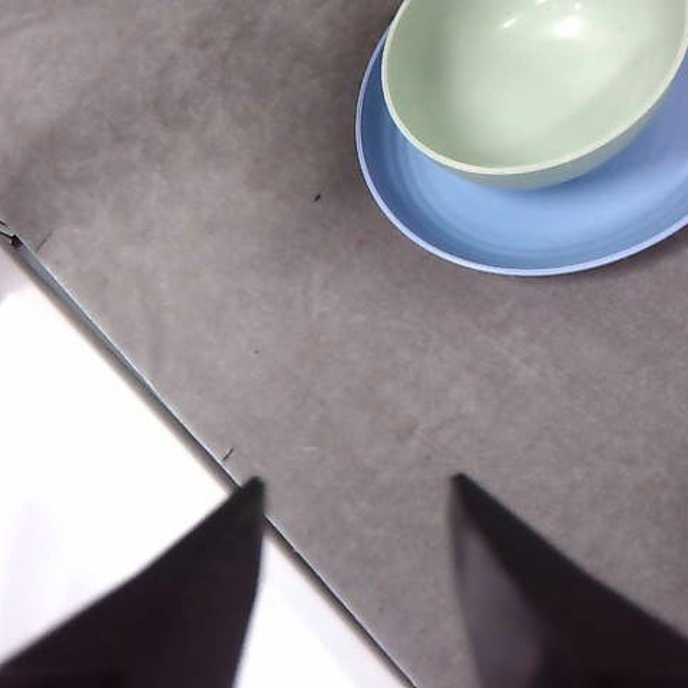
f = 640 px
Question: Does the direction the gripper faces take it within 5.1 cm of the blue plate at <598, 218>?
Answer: no

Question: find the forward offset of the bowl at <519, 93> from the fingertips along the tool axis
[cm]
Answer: 27.0 cm

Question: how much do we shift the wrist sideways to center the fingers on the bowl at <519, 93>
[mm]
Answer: 89 mm right

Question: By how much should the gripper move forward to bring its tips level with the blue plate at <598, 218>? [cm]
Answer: 21.3 cm

